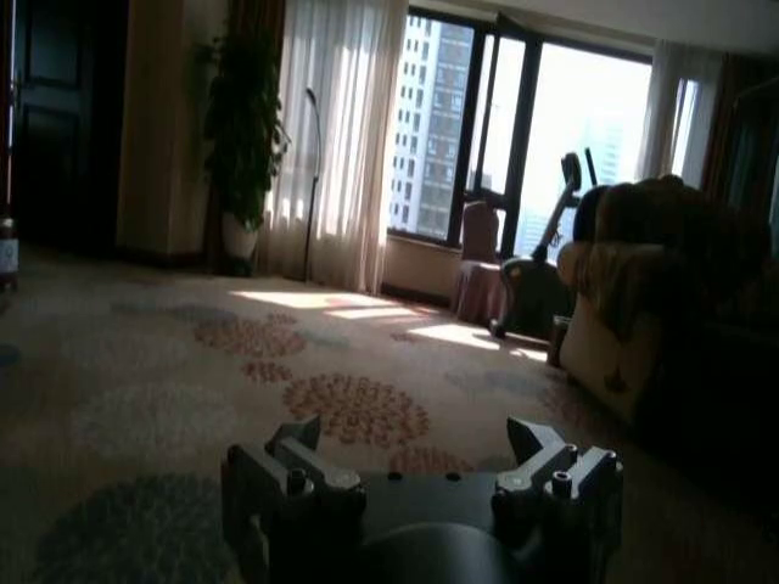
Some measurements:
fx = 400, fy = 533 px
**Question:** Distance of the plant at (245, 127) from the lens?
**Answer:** 331 centimeters

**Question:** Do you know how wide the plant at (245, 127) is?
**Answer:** 67 centimeters

